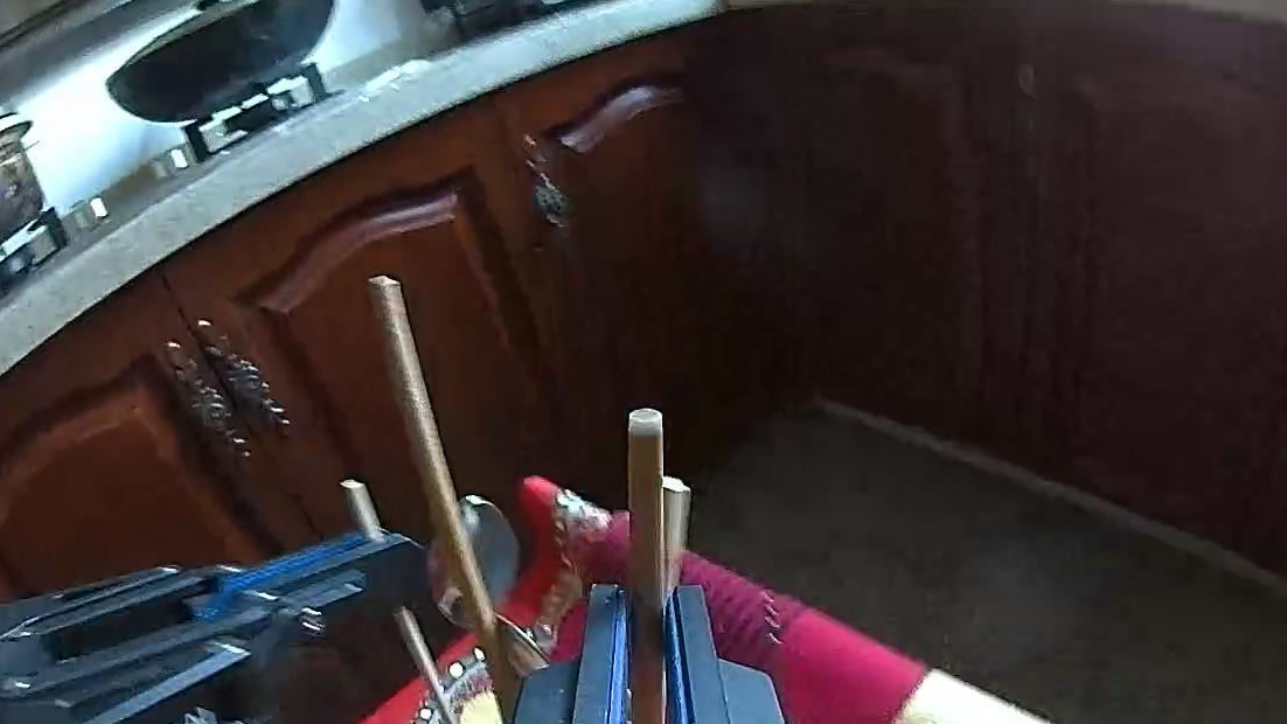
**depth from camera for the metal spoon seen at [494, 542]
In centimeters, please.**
20.6 cm

